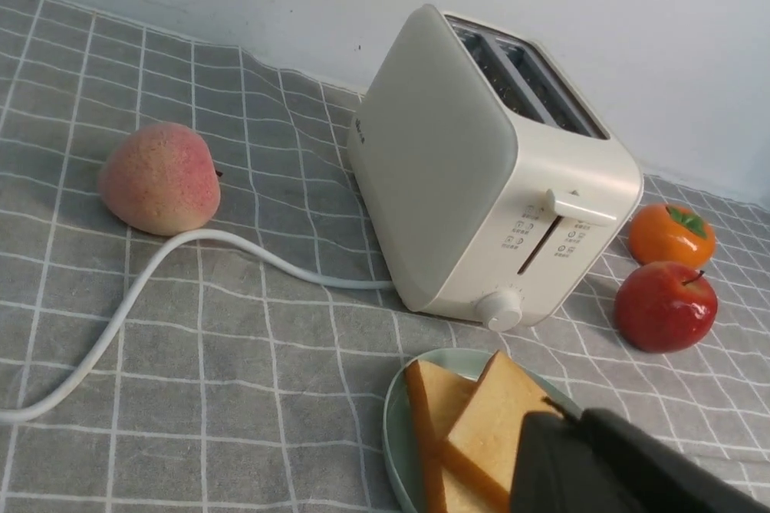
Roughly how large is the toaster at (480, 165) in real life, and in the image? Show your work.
True size ≈ 20.8 cm
Opposite edges: (393, 281), (556, 67)
Size in the image = √((556 − 393)² + (281 − 67)²) = 269 px
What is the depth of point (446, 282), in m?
0.476
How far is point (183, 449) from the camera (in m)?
0.363
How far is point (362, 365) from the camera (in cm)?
44.8
